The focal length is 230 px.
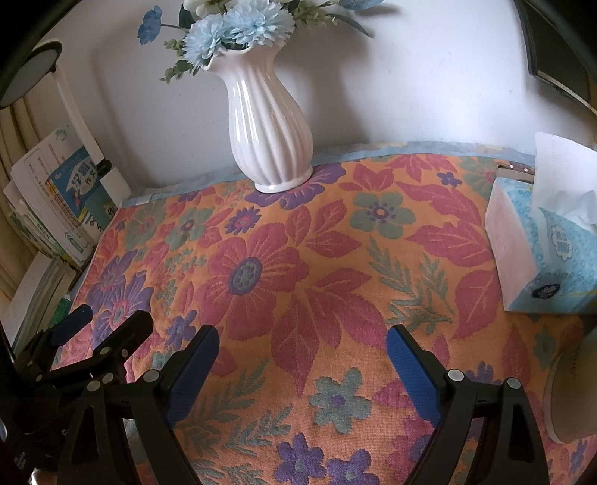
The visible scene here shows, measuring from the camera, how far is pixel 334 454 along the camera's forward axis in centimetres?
8.8

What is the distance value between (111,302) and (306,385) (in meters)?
0.257

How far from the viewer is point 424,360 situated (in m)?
0.075

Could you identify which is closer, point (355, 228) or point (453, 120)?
point (355, 228)

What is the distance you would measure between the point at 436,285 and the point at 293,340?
0.101 meters

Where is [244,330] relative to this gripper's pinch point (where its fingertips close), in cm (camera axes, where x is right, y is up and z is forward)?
(-4.0, -0.9, 2.2)

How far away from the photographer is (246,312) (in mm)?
161

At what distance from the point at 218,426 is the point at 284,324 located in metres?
0.082

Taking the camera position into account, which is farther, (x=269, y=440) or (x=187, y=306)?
(x=187, y=306)

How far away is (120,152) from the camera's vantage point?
0.339 metres

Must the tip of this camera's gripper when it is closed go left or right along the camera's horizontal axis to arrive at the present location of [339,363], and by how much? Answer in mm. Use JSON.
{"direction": "right", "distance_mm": 21}

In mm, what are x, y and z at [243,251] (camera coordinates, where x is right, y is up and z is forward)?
(-52, 12, 204)

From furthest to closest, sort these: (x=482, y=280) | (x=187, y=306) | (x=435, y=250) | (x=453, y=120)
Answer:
1. (x=453, y=120)
2. (x=187, y=306)
3. (x=435, y=250)
4. (x=482, y=280)

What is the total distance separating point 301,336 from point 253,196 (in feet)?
0.608

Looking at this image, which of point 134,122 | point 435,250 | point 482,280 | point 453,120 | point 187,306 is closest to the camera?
point 482,280

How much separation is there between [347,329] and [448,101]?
0.351 metres

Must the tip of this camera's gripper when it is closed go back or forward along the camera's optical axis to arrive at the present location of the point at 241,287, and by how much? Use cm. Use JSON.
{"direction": "forward", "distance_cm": 4.8}

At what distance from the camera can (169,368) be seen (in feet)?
0.228

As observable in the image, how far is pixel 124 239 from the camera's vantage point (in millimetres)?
297

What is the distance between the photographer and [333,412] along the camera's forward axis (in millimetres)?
105

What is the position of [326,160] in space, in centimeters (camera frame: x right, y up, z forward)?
(3.3, 13.6, 27.8)

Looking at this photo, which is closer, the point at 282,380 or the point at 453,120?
the point at 282,380

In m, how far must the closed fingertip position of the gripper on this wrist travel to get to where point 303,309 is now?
0.023

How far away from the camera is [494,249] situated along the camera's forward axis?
0.427 feet

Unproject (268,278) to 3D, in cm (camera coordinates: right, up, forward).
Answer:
(-2.5, -1.0, 17.6)

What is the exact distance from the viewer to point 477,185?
0.183 metres

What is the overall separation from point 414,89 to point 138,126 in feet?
1.566
